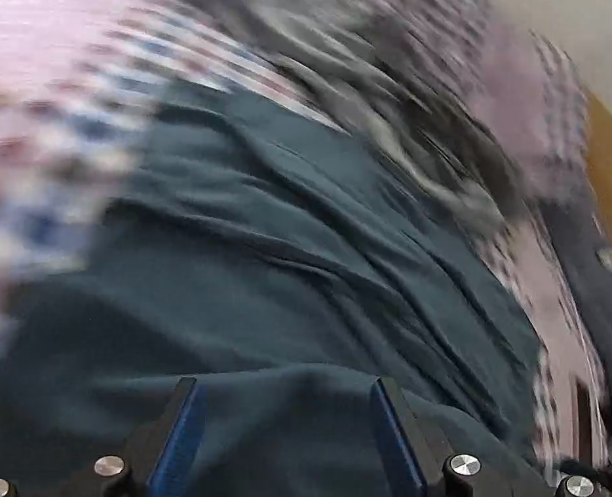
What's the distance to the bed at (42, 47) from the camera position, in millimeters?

around 289 millimeters

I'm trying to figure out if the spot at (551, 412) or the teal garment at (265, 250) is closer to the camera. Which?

the teal garment at (265, 250)

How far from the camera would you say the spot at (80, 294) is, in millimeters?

around 187 millimeters

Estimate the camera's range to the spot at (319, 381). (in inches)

around 9.0 inches

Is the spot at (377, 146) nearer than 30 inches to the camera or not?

yep

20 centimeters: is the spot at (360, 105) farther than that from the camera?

yep

